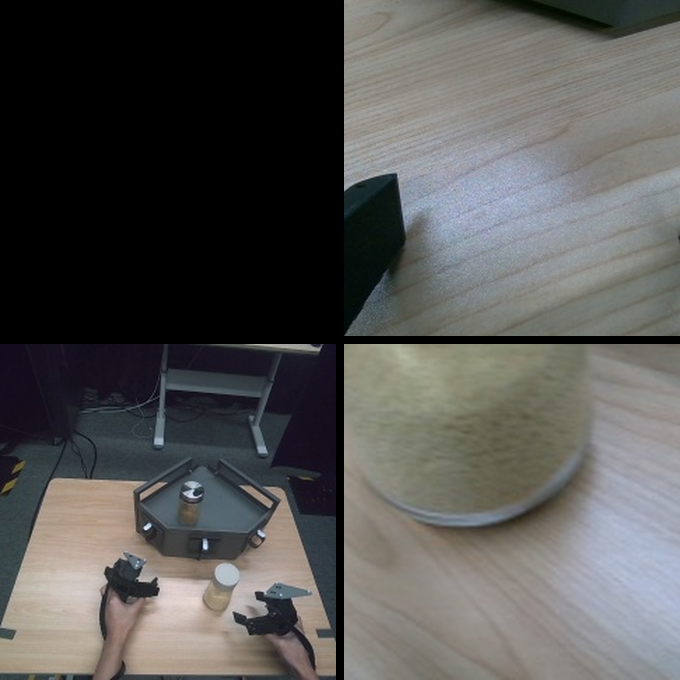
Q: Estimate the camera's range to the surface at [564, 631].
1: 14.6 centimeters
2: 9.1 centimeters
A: 1
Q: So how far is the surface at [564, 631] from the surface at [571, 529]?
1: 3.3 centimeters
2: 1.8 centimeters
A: 1
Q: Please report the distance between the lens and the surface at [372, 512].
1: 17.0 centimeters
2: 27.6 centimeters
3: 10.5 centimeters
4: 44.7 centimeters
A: 1
